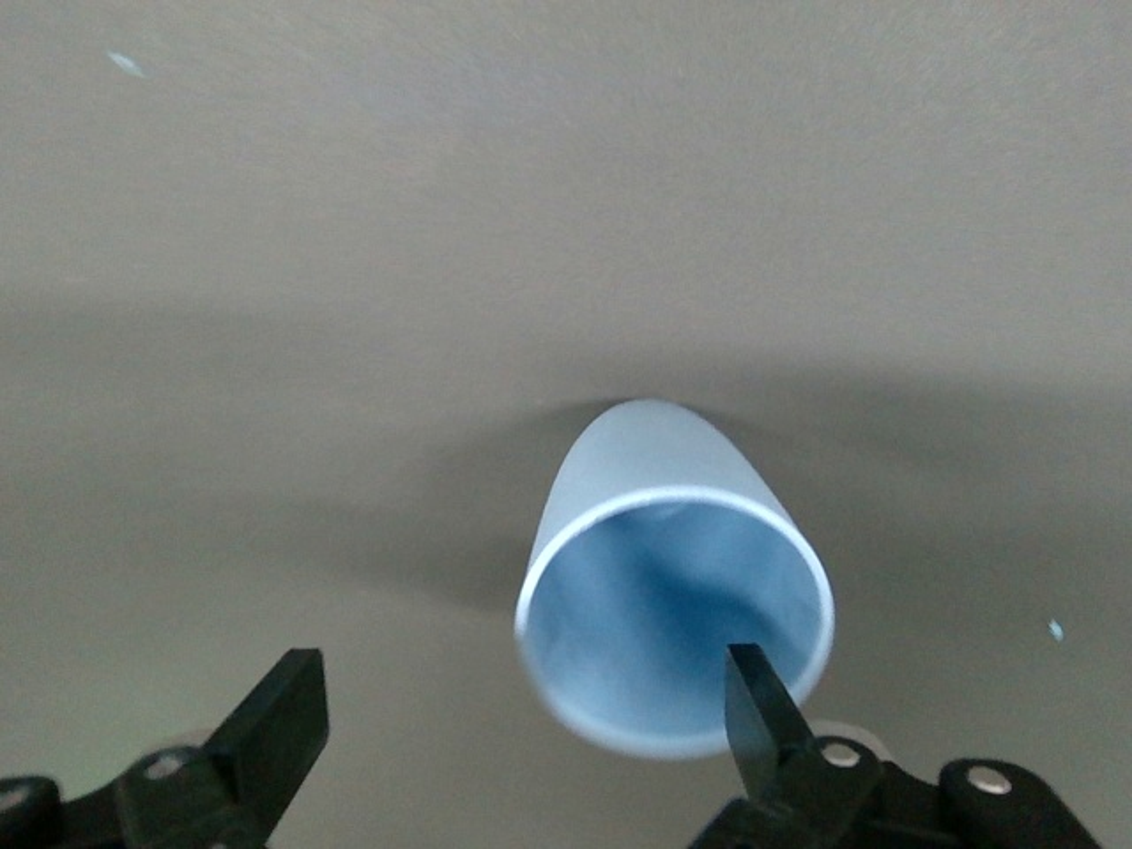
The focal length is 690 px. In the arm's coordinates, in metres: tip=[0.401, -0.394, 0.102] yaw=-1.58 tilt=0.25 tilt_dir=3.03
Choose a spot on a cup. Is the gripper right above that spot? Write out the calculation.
Cup: at (634, 662)
Going straight down, the gripper lands at: (531, 666)
Offset right in the picture ~ 0.027 m
Offset up in the picture ~ -0.016 m
Picture right, in the arm's axes = (cos(yaw), sin(yaw)) = (cos(-1.58), sin(-1.58)) = (-0.009, -1.000)
Picture up, in the arm's axes = (-sin(yaw), cos(yaw)) = (1.000, -0.009)
Move = offset right * picture right + offset up * picture up = 0.027 * (-0.009, -1.000) + (-0.016) * (1.000, -0.009) = (-0.016, -0.027) m
New position = tip + move = (0.401, -0.394) + (-0.016, -0.027) = (0.385, -0.421) m
Distance to move = sqrt((-0.016)**2 + (-0.027)**2) = 0.031 m
Lined up (within 0.02 m)? 0.031 >= 0.02, so no
